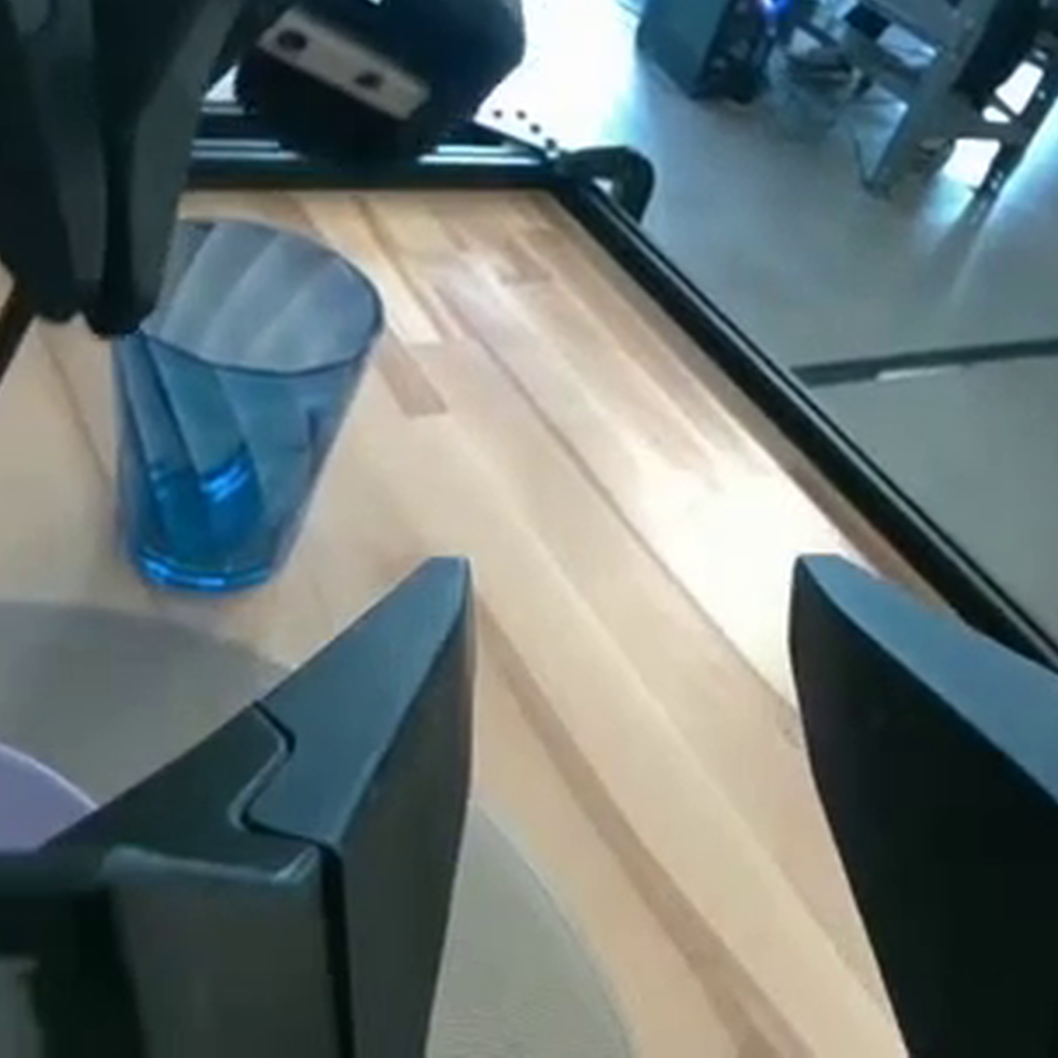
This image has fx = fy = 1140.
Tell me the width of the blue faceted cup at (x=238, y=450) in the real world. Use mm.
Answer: roughly 73 mm
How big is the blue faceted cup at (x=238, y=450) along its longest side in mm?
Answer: roughly 134 mm
